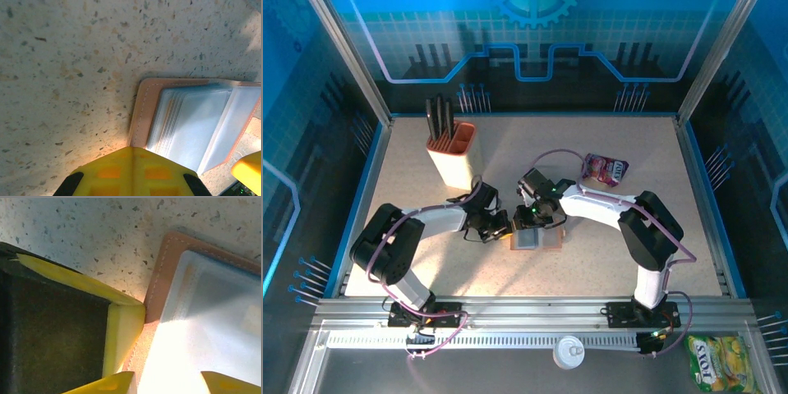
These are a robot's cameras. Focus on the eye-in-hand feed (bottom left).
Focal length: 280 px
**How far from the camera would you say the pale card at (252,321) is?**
The scene depth at the pale card at (252,321) is 10.5 cm.

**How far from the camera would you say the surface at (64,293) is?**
The scene depth at the surface at (64,293) is 9.6 cm.

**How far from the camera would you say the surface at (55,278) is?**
The scene depth at the surface at (55,278) is 10.5 cm.

